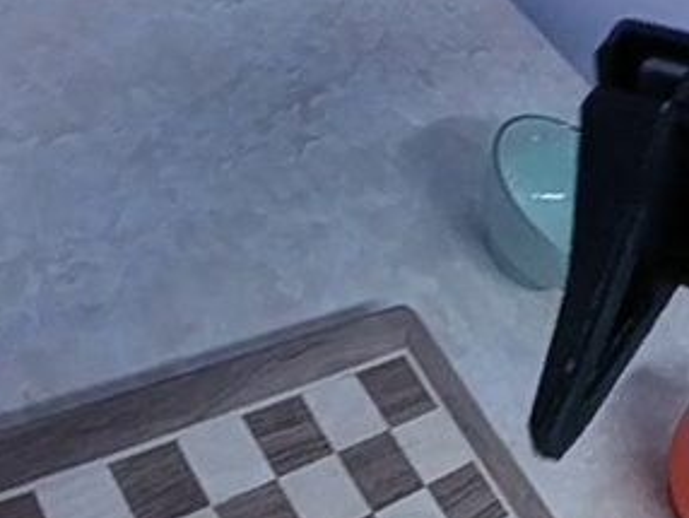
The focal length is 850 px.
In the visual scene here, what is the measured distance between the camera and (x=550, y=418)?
0.168 meters

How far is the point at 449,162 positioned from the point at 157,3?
215 mm

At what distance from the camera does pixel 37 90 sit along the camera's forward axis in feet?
1.425

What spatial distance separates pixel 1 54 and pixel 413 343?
27.4 centimetres

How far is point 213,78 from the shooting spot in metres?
0.499

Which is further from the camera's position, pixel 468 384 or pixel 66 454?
pixel 468 384

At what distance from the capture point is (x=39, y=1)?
1.563ft

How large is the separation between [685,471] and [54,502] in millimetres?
310

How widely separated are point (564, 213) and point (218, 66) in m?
0.231

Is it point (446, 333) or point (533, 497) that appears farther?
point (446, 333)

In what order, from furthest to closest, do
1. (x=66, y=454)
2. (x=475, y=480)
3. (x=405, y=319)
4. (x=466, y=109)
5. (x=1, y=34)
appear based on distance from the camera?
(x=466, y=109) > (x=1, y=34) > (x=405, y=319) > (x=475, y=480) > (x=66, y=454)

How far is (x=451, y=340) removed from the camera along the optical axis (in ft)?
1.480

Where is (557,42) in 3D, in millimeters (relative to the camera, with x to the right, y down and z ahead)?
(206, -213, 797)

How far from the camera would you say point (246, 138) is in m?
0.480

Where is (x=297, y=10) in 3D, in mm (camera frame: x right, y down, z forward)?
(-34, -173, 580)

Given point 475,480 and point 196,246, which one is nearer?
point 475,480

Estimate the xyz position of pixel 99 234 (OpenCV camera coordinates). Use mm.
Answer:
(-117, -12, 397)

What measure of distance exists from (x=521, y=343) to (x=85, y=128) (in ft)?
0.877

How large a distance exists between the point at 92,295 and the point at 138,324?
25 millimetres

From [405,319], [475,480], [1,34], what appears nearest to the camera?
[475,480]

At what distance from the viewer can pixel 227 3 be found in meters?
0.551

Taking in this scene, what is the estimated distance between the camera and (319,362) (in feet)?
1.230

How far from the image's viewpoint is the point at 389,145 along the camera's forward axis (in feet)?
1.737
